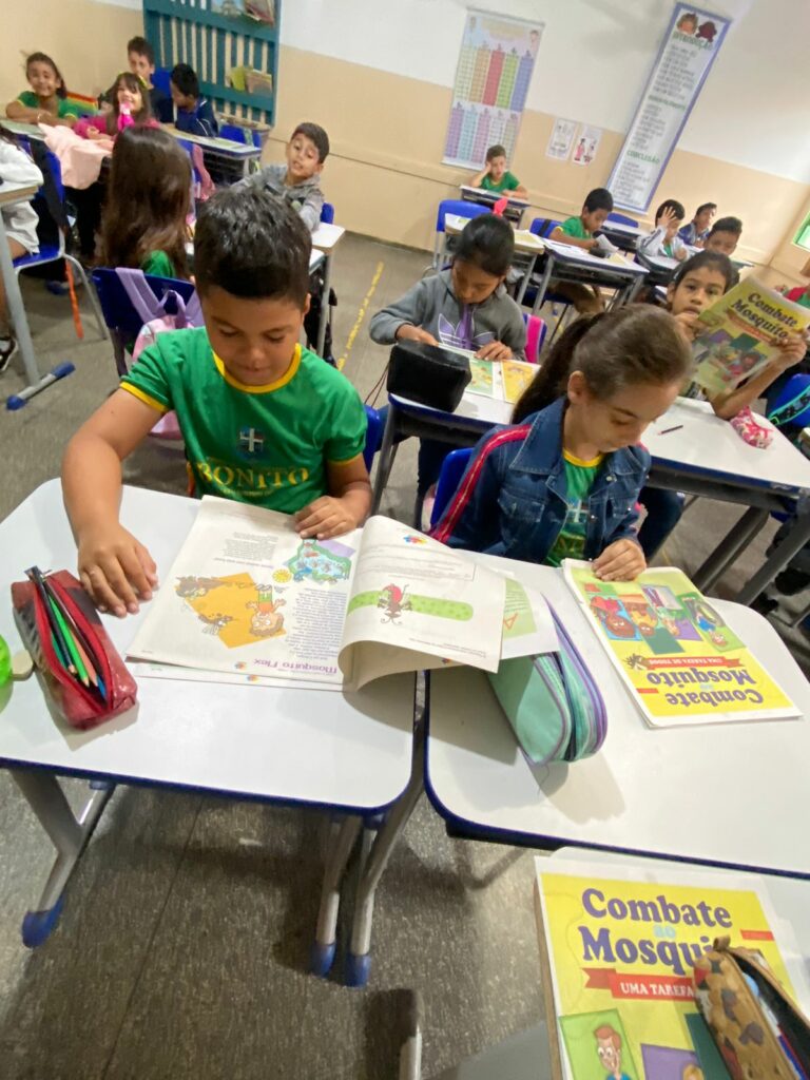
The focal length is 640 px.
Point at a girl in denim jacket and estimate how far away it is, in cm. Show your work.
Location: (576, 449)
Edges: (506, 555), (662, 311)
Span in pixels = √((662 - 506)² + (555 - 311)²) = 290 px
Real span ≈ 46.3 cm
Depth = focal length × real span / span in pixels = 640 × 46.3 / 290 = 102.2 cm
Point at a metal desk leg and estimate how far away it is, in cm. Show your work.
Location: (378, 866)
Edges: (348, 985), (423, 730)
Span in pixels = √((423 - 348)² + (985 - 730)²) = 266 px
Real span ≈ 38.0 cm
Depth = focal length × real span / span in pixels = 640 × 38.0 / 266 = 91.4 cm
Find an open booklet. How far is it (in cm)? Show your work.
Location: (328, 605)
Edges: (156, 599), (548, 616)
Span in pixels = √((548 - 156)² + (616 - 599)²) = 392 px
Real span ≈ 41.4 cm
Depth = focal length × real span / span in pixels = 640 × 41.4 / 392 = 67.6 cm
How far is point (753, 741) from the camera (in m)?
0.71
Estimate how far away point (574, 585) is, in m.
0.85
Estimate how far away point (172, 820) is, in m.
1.07
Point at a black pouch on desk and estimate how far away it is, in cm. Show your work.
Location: (428, 374)
Edges: (389, 362), (464, 387)
Span in pixels = √((464 - 389)² + (387 - 362)²) = 79 px
Real span ≈ 16.1 cm
Depth = focal length × real span / span in pixels = 640 × 16.1 / 79 = 130.4 cm
